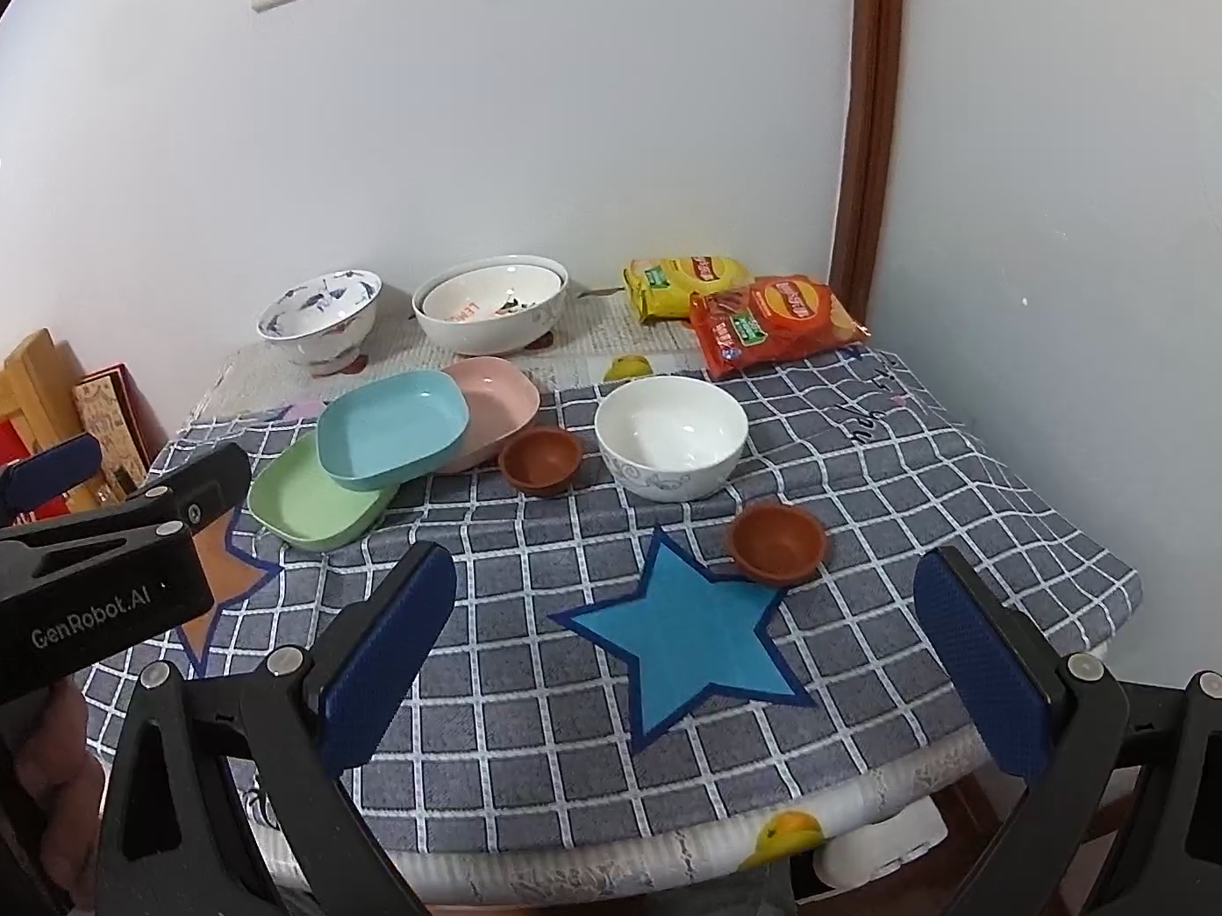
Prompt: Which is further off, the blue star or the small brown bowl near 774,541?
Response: The small brown bowl.

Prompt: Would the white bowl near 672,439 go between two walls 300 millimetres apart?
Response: Yep.

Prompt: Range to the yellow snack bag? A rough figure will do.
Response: 665 millimetres.

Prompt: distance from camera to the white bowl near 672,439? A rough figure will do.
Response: 477 millimetres.

